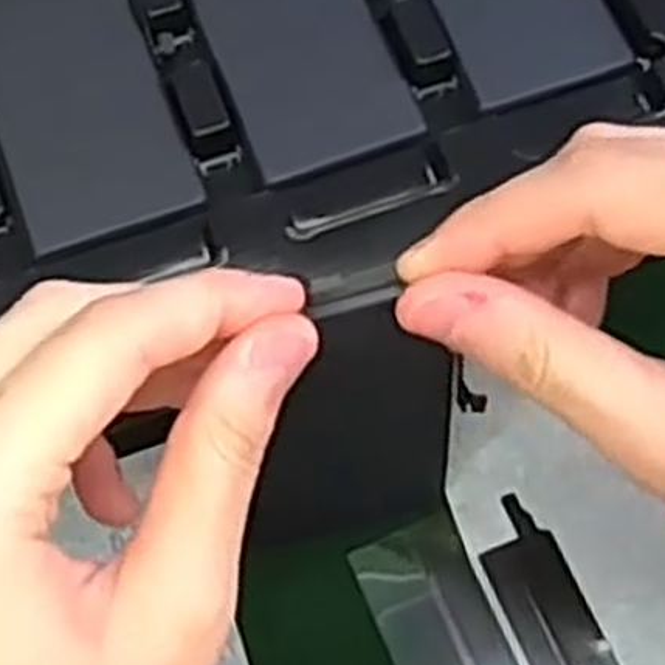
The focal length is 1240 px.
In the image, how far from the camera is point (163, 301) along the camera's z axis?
0.697 ft

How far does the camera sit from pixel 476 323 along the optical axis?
0.734 feet

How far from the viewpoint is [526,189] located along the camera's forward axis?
21.8cm

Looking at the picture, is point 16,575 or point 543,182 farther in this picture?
point 543,182

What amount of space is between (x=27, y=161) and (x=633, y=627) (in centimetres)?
18.4

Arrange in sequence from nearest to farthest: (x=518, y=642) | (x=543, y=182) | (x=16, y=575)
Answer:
(x=16, y=575) < (x=543, y=182) < (x=518, y=642)

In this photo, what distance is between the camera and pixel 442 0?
12.79 inches

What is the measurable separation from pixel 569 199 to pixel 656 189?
0.57 inches

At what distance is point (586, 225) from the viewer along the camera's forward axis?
215 millimetres

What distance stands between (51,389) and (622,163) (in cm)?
10.4

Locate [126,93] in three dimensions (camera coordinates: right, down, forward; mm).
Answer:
(-53, -61, 312)

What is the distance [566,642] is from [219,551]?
11.8cm

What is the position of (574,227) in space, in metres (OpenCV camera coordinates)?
(0.042, -0.019, 0.216)

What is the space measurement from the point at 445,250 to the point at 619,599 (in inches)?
4.67

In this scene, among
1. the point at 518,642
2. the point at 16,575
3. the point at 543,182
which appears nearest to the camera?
the point at 16,575

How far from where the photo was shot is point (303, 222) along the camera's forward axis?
0.986 ft

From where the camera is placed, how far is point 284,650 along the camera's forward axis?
0.30 metres

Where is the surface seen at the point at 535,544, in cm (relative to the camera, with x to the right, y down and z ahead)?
(4.9, 5.1, 30.7)

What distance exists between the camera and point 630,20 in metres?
0.32

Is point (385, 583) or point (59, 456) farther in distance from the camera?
point (385, 583)

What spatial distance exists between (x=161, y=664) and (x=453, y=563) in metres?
0.11

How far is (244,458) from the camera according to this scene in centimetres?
21.9
